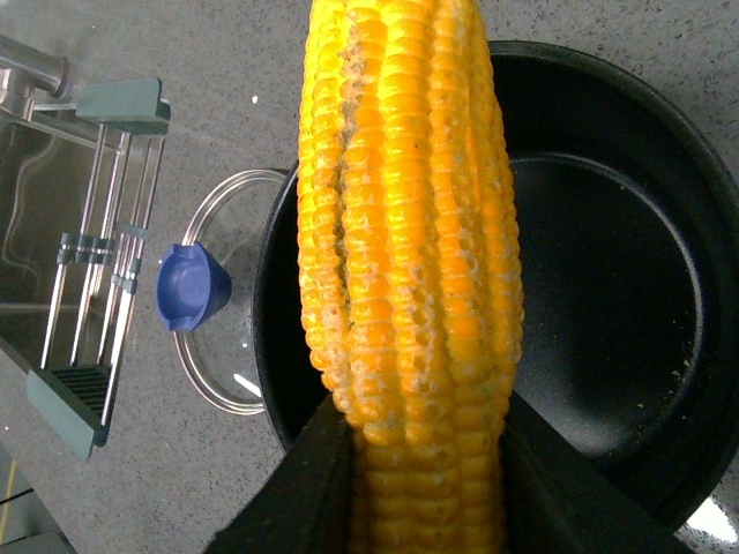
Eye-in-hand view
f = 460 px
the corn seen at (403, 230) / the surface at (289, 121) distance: 27.4 centimeters
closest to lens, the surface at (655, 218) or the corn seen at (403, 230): the corn seen at (403, 230)
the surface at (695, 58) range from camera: 18.1 centimeters
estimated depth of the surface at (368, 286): 7.9 centimeters
